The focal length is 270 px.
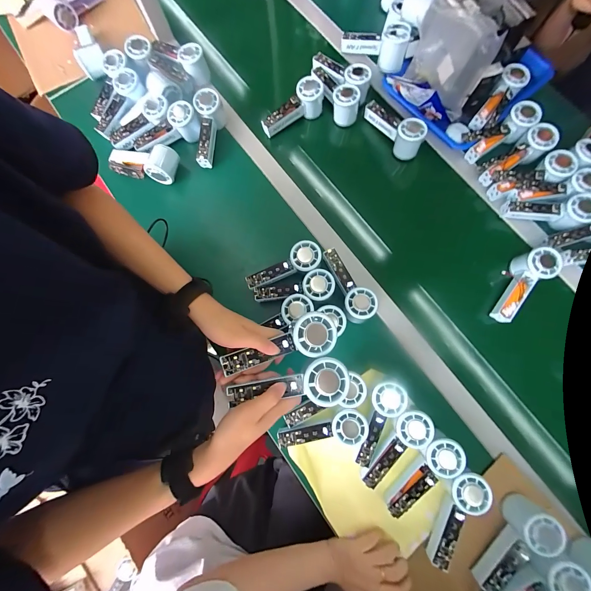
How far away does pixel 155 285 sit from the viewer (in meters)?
0.33

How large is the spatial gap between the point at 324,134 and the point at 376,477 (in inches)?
28.35

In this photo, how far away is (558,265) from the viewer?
48.0 cm

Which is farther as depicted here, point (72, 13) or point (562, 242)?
point (72, 13)

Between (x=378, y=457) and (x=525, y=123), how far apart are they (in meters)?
0.71

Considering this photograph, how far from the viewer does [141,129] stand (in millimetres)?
577

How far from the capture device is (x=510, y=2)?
0.49 metres

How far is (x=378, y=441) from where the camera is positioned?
1.481ft

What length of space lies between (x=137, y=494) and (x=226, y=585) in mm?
213

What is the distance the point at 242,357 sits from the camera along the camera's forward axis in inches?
13.53

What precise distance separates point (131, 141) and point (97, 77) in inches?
7.59

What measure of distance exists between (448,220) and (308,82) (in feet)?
1.68

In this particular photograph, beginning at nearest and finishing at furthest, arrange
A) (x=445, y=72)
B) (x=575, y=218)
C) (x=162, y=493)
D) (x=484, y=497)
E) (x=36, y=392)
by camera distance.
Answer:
(x=36, y=392), (x=162, y=493), (x=484, y=497), (x=575, y=218), (x=445, y=72)

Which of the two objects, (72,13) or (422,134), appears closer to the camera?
(422,134)

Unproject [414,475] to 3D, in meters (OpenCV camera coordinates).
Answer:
(0.196, 0.295, 0.441)

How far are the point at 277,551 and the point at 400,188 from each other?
3.093ft

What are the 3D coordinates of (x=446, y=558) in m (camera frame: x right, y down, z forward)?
(0.231, 0.403, 0.412)

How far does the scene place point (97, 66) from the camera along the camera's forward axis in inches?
23.72

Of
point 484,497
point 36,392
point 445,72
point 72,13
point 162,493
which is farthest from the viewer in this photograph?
point 72,13

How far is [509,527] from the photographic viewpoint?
0.43 metres

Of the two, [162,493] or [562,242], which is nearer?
[162,493]

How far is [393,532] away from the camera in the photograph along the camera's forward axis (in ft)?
1.48

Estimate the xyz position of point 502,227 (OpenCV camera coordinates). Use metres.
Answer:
(0.455, -0.150, 0.584)
